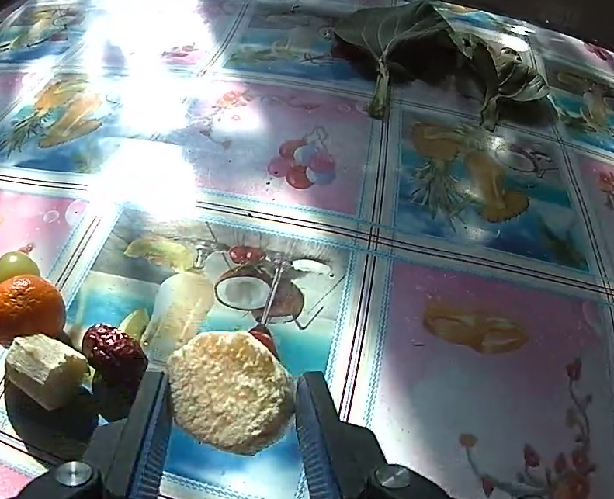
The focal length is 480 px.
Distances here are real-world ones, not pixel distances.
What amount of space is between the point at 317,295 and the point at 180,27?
1.069ft

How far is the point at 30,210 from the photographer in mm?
245

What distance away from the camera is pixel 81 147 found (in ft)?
0.938

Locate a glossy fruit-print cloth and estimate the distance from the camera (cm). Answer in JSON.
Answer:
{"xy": [470, 377], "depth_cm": 20.0}

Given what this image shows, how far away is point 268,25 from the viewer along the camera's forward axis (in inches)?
16.45

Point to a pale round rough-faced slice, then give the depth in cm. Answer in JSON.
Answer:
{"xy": [230, 390], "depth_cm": 11.2}

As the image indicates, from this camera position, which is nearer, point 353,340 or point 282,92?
point 353,340

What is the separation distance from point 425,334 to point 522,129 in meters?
0.219

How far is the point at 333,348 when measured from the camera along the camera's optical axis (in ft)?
0.668

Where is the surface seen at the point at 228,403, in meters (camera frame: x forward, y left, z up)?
(0.111, 0.018, -0.038)

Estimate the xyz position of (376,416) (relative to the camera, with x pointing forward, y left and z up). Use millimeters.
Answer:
(185, -29, -67)

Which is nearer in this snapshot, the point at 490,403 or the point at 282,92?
the point at 490,403

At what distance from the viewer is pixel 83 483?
6.9cm

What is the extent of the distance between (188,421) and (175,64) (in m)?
0.335

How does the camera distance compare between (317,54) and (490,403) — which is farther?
(317,54)

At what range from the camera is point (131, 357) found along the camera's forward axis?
0.174m

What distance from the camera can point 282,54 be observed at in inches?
15.22

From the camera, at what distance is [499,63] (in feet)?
1.272

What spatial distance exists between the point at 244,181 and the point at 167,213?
49 mm
